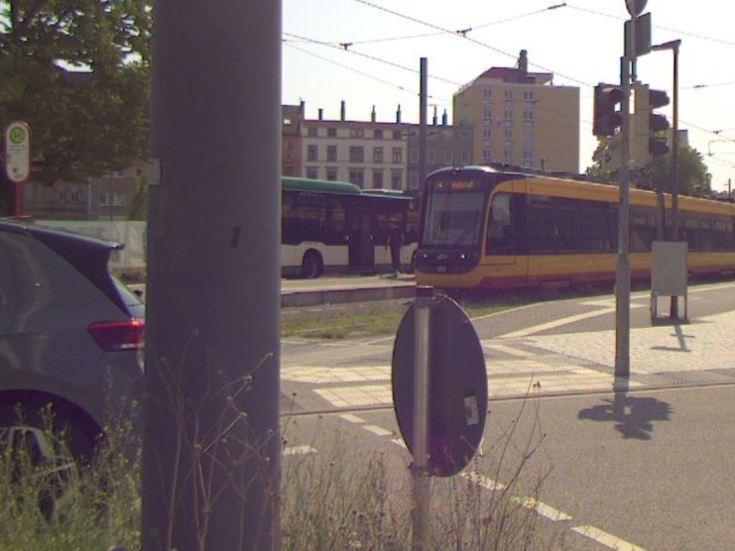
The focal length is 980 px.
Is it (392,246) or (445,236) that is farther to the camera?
(392,246)

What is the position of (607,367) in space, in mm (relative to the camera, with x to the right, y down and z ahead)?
(2735, 1006, 10913)

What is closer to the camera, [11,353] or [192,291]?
[192,291]

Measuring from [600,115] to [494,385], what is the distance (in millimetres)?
3152

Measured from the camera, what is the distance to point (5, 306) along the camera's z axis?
4.42 metres

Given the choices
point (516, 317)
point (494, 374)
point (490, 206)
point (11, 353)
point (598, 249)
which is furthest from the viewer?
point (598, 249)

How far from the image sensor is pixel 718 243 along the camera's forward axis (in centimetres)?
4103

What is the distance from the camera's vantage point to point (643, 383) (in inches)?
385

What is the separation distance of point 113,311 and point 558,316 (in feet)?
38.6

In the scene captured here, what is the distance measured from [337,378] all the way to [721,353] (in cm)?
499

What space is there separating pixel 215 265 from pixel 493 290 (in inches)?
876

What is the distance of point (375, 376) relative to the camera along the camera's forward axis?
1027 centimetres

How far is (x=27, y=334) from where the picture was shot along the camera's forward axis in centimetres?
442

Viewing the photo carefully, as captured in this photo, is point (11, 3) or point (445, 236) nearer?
point (445, 236)

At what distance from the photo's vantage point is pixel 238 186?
8.13 ft

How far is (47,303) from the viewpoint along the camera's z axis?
451cm

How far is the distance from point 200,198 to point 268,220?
0.62 feet

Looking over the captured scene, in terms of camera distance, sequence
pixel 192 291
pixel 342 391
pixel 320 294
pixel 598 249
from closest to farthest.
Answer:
pixel 192 291, pixel 342 391, pixel 320 294, pixel 598 249

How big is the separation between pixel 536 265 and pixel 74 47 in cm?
2811

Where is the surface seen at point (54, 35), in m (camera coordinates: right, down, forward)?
(-13.69, -10.27, 44.57)

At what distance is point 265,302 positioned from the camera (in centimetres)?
255

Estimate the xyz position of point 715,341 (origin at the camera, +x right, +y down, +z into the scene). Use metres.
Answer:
(4.67, 0.86, 12.72)

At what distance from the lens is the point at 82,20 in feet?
145
